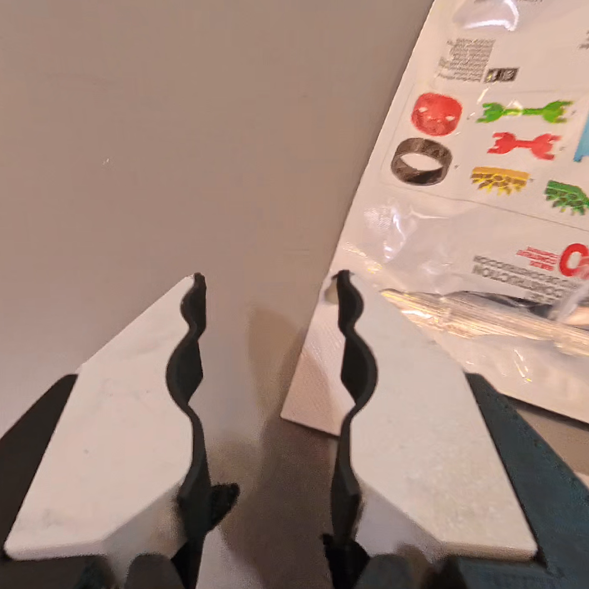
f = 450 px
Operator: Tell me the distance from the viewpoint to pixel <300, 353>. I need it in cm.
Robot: around 17.9 cm
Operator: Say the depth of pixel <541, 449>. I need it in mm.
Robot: around 76 mm
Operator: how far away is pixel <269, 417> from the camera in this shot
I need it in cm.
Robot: around 17.0 cm
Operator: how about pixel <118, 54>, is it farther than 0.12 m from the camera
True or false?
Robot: true
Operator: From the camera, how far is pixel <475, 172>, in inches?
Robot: around 7.4 in
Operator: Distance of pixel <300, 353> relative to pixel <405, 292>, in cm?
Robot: around 5.0 cm
